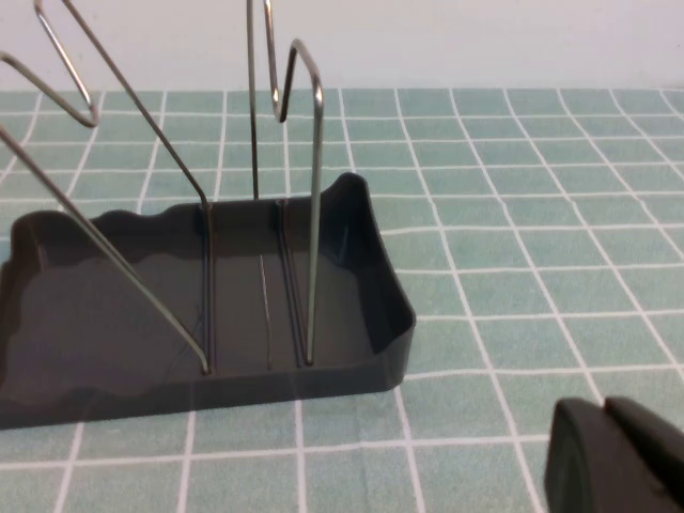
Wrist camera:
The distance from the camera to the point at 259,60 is 57.6 centimetres.
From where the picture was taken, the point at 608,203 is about 46.5 centimetres away.
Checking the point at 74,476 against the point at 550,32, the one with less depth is the point at 74,476.
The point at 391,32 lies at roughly 56.6 centimetres from the camera.
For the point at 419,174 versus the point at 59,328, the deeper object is the point at 419,174.
